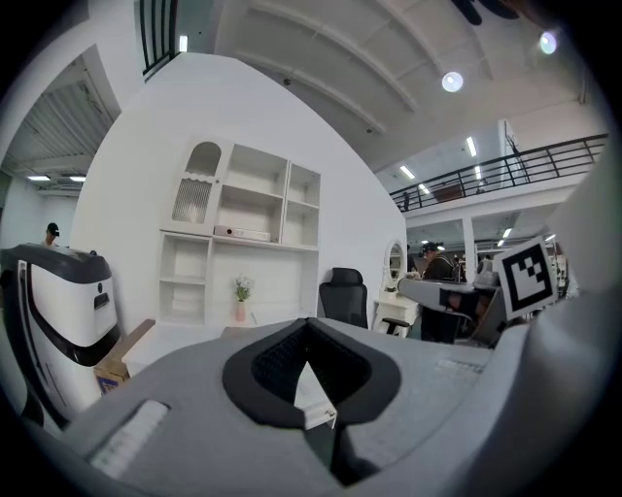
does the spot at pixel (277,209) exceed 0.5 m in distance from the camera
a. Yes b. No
a
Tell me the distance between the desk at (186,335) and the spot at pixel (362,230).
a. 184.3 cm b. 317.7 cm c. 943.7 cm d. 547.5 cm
a
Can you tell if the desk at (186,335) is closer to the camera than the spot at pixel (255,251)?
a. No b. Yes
b
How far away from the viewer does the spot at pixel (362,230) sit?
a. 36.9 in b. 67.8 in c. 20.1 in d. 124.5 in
b
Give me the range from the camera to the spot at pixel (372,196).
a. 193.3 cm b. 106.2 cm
a
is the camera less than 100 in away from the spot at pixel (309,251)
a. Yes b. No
a
